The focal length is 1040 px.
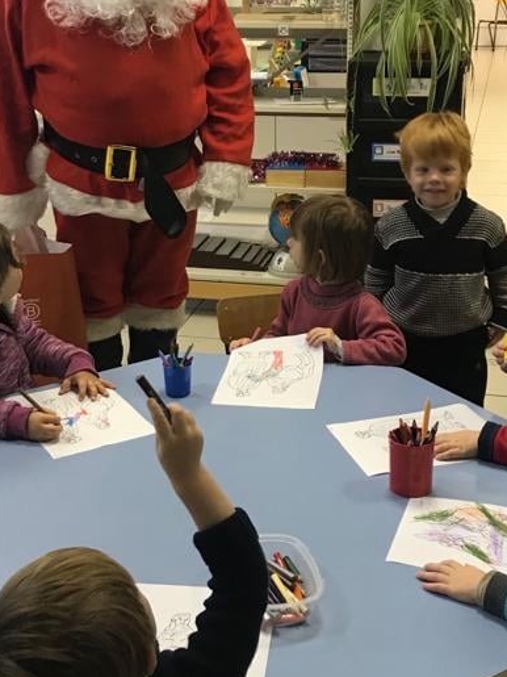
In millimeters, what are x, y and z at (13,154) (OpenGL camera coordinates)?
(-614, 471, -2641)

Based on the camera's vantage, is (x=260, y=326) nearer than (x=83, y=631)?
No

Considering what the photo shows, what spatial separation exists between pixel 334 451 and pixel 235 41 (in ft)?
4.30

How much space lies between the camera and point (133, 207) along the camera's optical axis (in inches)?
101

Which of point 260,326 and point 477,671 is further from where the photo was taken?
point 260,326

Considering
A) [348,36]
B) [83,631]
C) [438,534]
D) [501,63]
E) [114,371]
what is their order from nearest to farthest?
[83,631]
[438,534]
[114,371]
[348,36]
[501,63]

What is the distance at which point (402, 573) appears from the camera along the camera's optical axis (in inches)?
59.4

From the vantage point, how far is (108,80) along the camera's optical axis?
2467mm

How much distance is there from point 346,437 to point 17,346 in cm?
75

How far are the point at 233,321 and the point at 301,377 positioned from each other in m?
0.46

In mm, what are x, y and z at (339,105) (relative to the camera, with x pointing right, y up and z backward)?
(325, 881, -3930)

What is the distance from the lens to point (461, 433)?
182cm

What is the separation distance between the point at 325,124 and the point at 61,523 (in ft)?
8.69

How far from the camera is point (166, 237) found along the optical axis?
2703mm

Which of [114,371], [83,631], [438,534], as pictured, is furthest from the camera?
[114,371]

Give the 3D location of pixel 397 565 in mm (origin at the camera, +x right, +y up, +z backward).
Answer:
(207, -326, -1526)

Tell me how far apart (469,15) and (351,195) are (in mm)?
720

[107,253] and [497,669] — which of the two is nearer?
[497,669]

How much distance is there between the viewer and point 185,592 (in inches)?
57.5

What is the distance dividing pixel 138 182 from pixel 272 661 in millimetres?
1494

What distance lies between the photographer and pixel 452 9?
11.1 feet

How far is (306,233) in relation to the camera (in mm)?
2279

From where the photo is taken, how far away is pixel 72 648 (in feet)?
3.36
